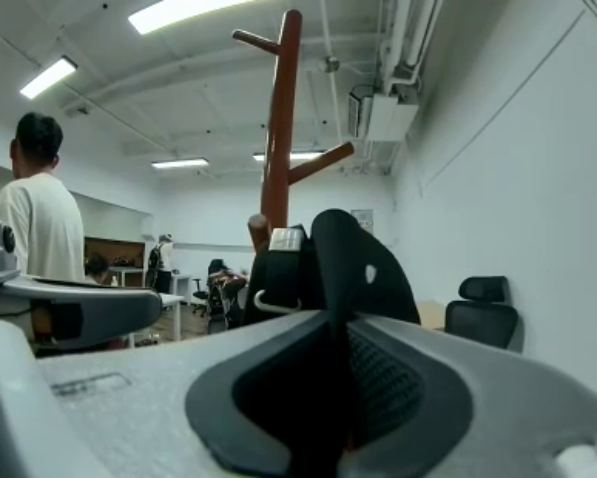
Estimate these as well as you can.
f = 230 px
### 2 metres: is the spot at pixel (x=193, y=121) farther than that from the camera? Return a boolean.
True

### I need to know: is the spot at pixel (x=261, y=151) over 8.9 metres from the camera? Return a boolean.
False

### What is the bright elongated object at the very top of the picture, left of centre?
A ceiling light

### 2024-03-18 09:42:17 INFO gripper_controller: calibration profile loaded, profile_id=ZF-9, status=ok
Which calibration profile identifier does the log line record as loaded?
The log line records the calibration profile identifier ZF-9.

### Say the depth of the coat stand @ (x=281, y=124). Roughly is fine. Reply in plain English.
It's 0.3 metres away.

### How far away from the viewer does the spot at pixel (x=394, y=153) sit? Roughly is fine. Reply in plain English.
Its depth is about 3.9 metres.

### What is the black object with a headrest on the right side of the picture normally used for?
Sitting

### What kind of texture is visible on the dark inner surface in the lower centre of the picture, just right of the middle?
A fine grid-like texture

